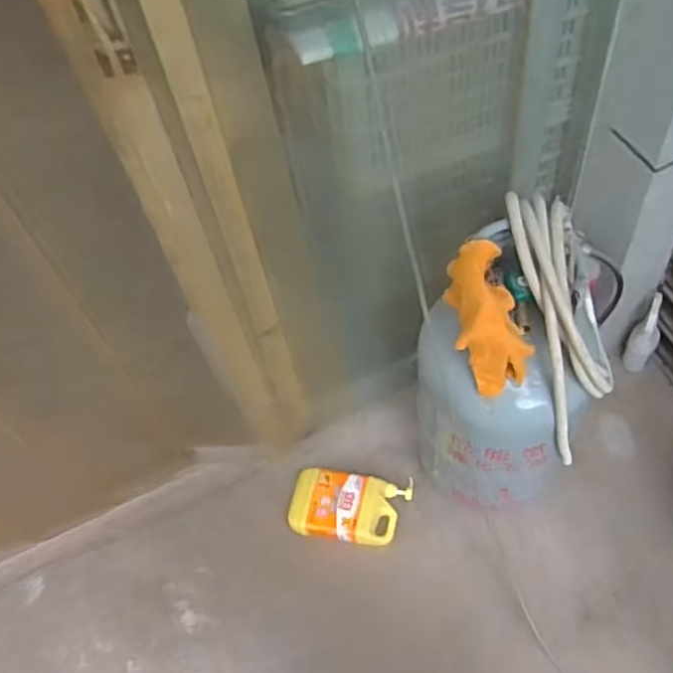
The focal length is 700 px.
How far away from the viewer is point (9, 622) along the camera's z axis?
1.469 metres

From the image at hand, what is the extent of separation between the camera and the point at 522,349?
1.036m

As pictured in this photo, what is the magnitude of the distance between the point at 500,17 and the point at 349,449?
0.946 metres

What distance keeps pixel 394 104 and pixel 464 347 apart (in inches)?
16.98

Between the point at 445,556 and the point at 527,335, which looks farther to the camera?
the point at 445,556

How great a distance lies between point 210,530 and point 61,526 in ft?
0.947

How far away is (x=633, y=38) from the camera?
46.41 inches

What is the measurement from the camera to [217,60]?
98.3 cm

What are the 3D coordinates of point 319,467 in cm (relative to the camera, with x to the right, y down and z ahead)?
(-3.3, 30.4, 160.4)

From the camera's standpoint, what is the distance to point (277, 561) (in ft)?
4.976

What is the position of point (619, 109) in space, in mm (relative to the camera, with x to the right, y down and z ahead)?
(518, -405, 1286)

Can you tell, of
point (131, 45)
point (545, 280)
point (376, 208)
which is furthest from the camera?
point (376, 208)

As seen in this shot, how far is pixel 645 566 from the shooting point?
4.821ft

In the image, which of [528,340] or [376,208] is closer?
[528,340]

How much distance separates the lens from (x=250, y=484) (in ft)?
5.292

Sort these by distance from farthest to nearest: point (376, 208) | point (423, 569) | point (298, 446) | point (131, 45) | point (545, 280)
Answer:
point (298, 446), point (423, 569), point (376, 208), point (545, 280), point (131, 45)

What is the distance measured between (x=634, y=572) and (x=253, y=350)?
0.973 metres

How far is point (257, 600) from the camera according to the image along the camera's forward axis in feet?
4.865

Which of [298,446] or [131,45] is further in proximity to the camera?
[298,446]

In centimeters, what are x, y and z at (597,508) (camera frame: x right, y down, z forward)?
(62.3, 40.8, 156.0)

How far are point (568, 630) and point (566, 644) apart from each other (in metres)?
0.033

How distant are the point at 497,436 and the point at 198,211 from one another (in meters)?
0.593

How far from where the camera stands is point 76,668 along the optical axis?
4.707 ft
